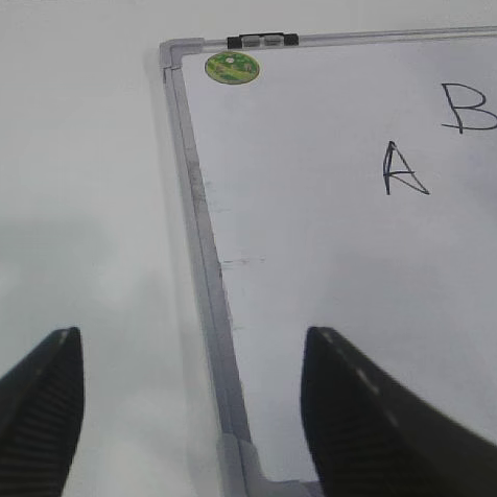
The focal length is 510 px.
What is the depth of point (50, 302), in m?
0.35
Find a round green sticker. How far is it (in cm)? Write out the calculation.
Location: (230, 68)
Opposite edges: (205, 67), (259, 67)
Apparent span = 259 - 205 = 54 px
True span: about 5.4 cm
Distance = focal length * true span / apparent span = 510 * 5.4 / 54 = 51.0 cm
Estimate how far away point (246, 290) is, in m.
0.35
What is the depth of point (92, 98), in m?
0.49
